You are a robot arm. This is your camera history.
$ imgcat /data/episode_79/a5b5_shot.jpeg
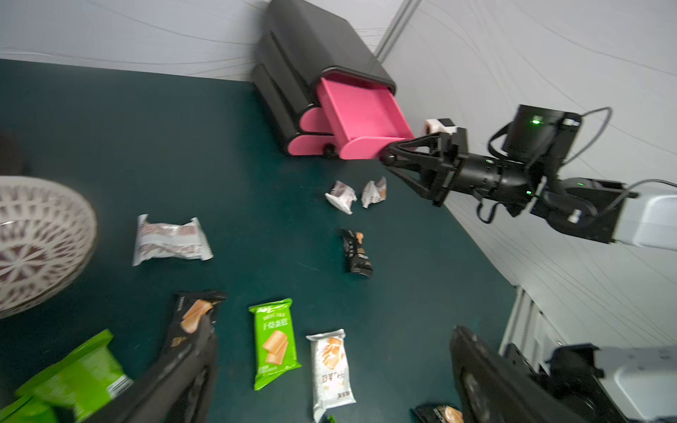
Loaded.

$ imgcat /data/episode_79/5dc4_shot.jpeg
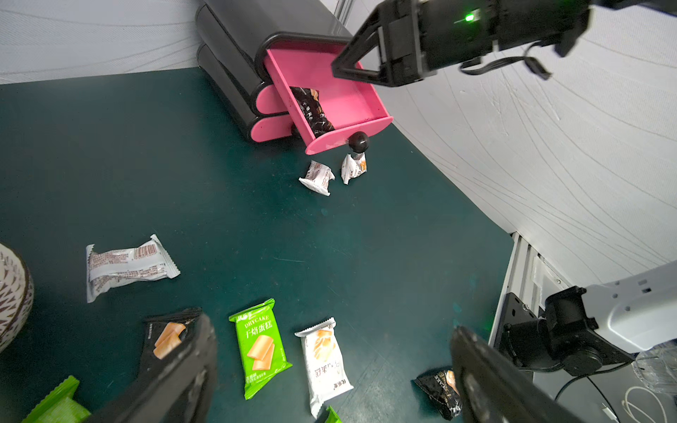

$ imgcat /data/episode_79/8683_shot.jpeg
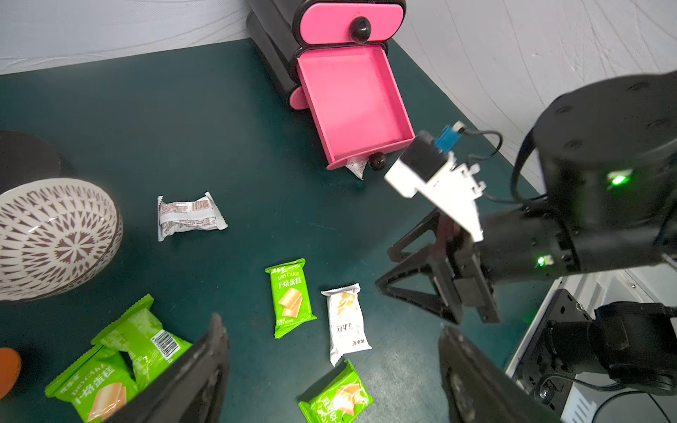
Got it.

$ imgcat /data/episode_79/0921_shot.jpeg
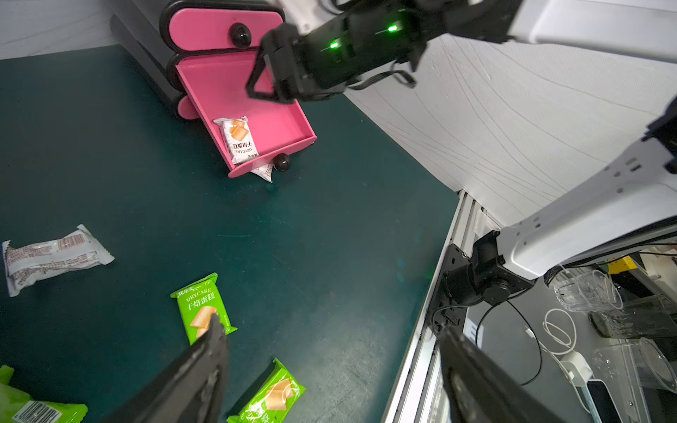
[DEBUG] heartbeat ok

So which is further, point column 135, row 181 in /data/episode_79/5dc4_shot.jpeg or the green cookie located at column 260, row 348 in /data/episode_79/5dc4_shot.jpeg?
I'd go with point column 135, row 181 in /data/episode_79/5dc4_shot.jpeg.
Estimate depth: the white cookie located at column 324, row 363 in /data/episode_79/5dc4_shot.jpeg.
274mm or so.
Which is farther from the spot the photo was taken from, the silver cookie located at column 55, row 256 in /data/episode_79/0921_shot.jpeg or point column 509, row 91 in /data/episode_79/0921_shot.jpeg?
Point column 509, row 91 in /data/episode_79/0921_shot.jpeg is further away.
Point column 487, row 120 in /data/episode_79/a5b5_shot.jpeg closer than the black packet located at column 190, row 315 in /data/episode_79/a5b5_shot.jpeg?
no
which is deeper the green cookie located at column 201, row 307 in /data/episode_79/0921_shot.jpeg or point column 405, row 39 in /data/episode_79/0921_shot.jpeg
That would be the green cookie located at column 201, row 307 in /data/episode_79/0921_shot.jpeg.
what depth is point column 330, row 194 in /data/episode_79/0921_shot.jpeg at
About 463mm.
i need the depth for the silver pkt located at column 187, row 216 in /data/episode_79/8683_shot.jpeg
293mm from the camera.
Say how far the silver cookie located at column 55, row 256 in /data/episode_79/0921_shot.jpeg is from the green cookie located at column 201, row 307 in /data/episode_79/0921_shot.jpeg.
approx 151mm
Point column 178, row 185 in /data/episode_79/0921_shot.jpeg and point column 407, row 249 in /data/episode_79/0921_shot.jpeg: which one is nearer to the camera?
Point column 178, row 185 in /data/episode_79/0921_shot.jpeg is in front.
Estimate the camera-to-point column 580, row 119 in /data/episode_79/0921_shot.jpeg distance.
Depth: 463mm.
